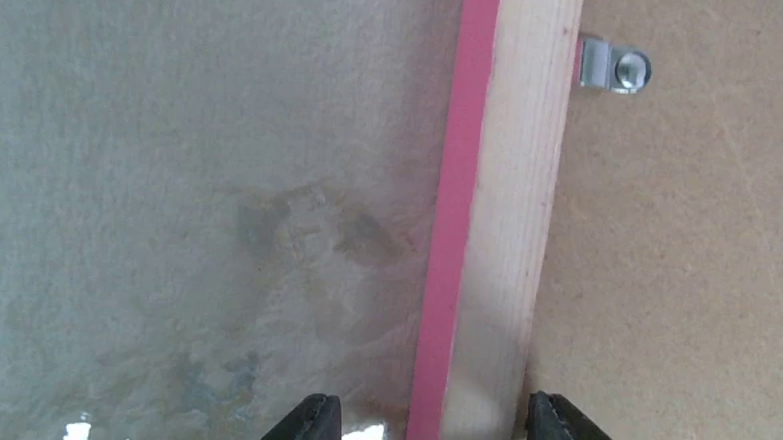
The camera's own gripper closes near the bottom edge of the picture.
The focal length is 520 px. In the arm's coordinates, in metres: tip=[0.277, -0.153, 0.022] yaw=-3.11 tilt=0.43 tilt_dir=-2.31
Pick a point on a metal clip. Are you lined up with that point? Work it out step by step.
Metal clip: at (615, 68)
Where the gripper would land: (435, 424)
Error right in the picture ≈ 0.035 m
Error up in the picture ≈ 0.064 m
Picture right, in the arm's axes = (cos(yaw), sin(yaw)) = (cos(-3.11), sin(-3.11)) = (-1.000, -0.032)
Picture up, in the arm's axes = (-sin(yaw), cos(yaw)) = (0.032, -1.000)
Move = error right * picture right + error up * picture up = 0.035 * (-1.000, -0.032) + 0.064 * (0.032, -1.000) = (-0.033, -0.065) m
Goal = tip + move = (0.277, -0.153) + (-0.033, -0.065) = (0.244, -0.218) m
Length of the move = sqrt((-0.033)^2 + (-0.065)^2) = 0.073 m
Lined up (within 0.02 m)? 0.073 >= 0.02, so no
